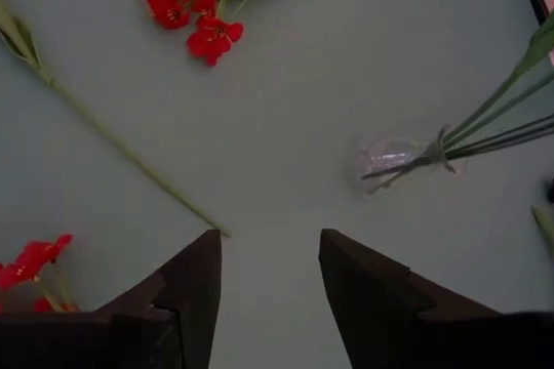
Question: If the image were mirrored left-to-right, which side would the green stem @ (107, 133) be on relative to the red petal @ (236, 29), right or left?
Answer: Right

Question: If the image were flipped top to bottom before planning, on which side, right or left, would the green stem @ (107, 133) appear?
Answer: Left

